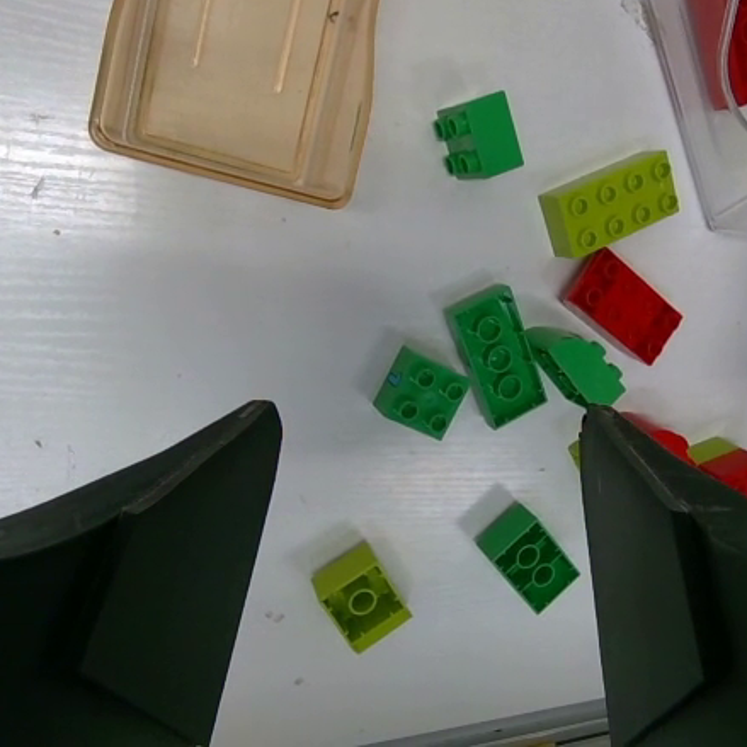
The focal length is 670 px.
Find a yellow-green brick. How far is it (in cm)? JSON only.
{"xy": [610, 203], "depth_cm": 31.1}
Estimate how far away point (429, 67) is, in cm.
28.8
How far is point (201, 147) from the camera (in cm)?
26.1
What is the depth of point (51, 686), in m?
0.071
